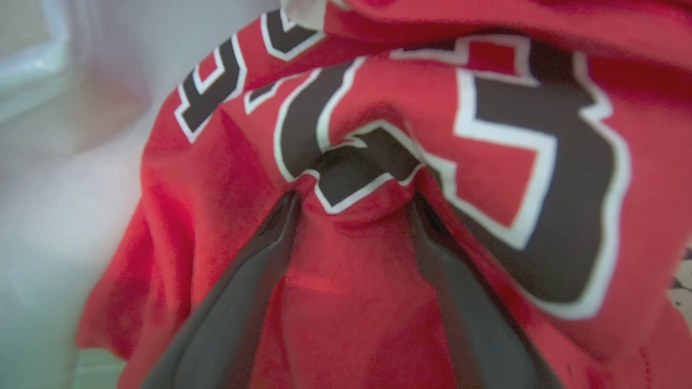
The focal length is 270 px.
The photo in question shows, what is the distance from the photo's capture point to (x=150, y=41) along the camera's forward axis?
0.158 metres

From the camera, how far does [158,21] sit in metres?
0.158

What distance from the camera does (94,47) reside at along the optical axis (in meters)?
0.156

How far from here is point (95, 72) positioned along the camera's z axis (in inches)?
6.19

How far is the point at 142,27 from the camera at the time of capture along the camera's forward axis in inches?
6.20

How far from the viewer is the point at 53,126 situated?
156mm

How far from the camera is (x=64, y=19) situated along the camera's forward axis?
15.1 cm
